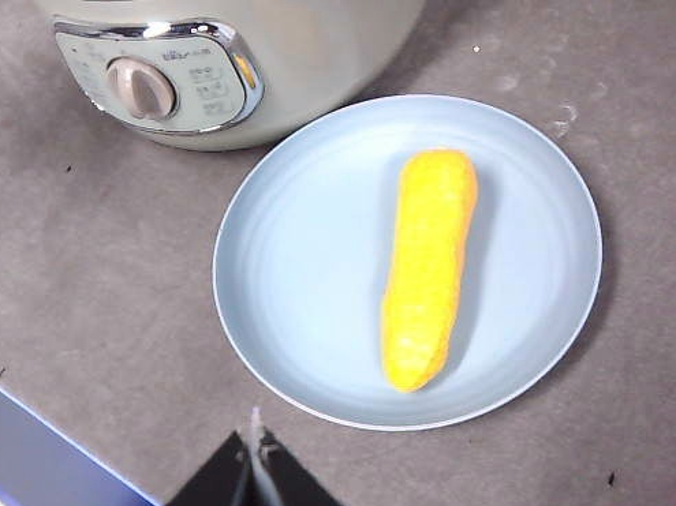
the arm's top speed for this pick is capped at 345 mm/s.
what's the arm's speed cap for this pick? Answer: it's capped at 345 mm/s.
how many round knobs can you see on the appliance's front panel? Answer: just one
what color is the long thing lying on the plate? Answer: bright yellow
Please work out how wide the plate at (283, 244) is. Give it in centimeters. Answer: 19.8
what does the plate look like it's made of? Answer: probably plastic
